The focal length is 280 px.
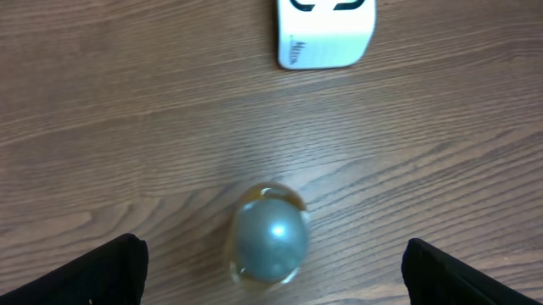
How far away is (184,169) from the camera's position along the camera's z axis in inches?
10.85

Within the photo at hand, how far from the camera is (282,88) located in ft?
0.983

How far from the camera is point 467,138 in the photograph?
0.295 meters

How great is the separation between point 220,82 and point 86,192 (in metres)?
0.172

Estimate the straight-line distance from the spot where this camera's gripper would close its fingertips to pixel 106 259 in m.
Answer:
0.049

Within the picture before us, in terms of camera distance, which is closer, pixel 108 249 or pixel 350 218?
pixel 108 249

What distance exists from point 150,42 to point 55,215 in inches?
7.95

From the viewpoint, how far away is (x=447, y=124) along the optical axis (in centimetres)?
29.8

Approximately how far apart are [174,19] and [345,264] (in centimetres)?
32.1

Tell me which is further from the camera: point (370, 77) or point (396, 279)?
point (370, 77)

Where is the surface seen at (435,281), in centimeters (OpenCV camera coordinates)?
(4.7, 3.7, 7.8)

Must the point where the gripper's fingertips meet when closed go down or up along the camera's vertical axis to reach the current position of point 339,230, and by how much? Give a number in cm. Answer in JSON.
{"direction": "down", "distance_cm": 4.2}

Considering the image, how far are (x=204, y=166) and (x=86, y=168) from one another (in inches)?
4.60

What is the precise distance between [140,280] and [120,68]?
0.272 m

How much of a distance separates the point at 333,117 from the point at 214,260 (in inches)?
7.37

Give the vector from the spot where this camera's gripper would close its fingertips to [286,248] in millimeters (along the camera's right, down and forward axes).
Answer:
(6, 2, 8)

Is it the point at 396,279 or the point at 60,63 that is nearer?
the point at 396,279

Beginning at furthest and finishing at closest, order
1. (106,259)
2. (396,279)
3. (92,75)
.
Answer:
(92,75)
(396,279)
(106,259)

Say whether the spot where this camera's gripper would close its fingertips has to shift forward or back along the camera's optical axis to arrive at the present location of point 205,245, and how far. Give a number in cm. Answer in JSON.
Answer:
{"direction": "forward", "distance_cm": 16.5}

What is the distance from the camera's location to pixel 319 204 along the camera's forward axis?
0.895 ft

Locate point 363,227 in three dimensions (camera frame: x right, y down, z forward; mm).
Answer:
(89, 73, 269)

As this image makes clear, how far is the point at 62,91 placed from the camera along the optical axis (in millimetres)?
289

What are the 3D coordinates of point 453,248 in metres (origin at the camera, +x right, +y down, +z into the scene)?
(0.178, 0.094, 0.268)

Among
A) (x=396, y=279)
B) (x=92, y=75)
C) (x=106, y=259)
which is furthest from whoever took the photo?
(x=92, y=75)

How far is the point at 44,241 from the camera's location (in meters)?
0.255

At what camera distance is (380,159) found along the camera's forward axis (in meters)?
0.286

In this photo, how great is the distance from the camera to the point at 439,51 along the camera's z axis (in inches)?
12.51
